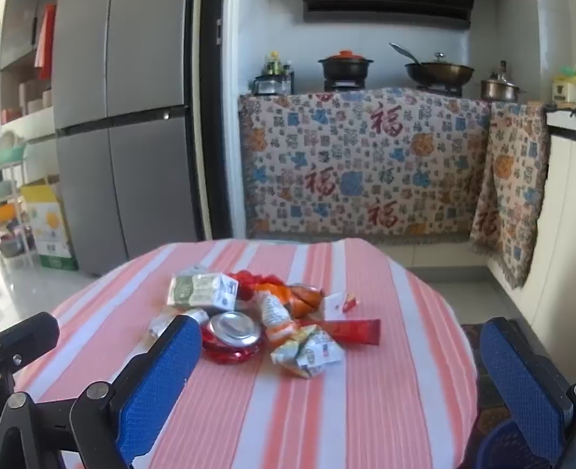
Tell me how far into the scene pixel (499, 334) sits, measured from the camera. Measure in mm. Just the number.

87

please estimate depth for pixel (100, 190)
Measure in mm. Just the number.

1407

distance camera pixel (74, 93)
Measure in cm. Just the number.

127.7

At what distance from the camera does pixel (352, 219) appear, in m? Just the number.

1.266

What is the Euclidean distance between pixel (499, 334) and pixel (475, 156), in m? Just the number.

1.221

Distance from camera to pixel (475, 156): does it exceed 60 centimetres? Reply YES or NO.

YES.

